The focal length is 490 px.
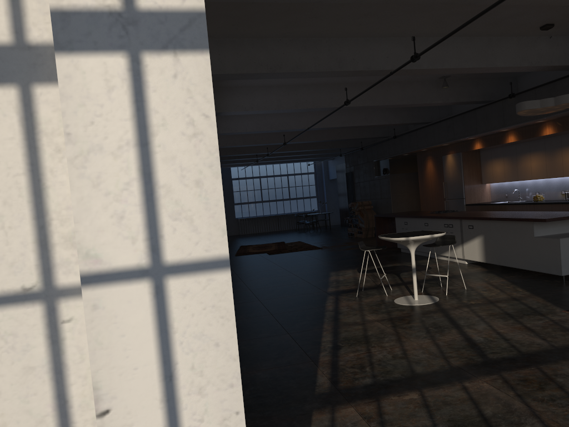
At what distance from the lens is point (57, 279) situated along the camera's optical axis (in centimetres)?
144

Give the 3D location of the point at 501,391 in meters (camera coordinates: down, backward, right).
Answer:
(1.26, -3.70, 1.47)

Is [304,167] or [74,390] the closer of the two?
[74,390]

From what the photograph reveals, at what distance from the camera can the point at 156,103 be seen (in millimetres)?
1366

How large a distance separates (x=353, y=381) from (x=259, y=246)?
542 inches

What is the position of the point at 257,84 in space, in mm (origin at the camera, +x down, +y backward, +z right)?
(-2835, -10005, -977)

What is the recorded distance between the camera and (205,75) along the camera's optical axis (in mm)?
1396

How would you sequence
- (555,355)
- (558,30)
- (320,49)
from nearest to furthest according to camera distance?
(555,355)
(320,49)
(558,30)

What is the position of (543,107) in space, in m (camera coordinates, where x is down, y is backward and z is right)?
(-1.82, -7.64, 3.69)

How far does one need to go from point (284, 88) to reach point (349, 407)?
7.86m

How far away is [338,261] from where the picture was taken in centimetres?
1185

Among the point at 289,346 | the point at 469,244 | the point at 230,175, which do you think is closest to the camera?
the point at 289,346

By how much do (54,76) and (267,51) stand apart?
20.3 feet

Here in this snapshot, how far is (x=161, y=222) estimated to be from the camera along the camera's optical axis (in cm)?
138

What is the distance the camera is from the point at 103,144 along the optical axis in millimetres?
1334

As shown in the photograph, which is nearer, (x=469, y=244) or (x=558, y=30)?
(x=558, y=30)

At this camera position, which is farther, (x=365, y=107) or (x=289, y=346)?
(x=365, y=107)

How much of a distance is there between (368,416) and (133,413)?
245cm

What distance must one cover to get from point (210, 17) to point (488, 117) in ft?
23.8

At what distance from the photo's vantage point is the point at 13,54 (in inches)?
54.9

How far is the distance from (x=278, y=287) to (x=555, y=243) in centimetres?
462

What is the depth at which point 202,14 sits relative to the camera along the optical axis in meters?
1.39

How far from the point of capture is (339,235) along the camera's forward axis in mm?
19668
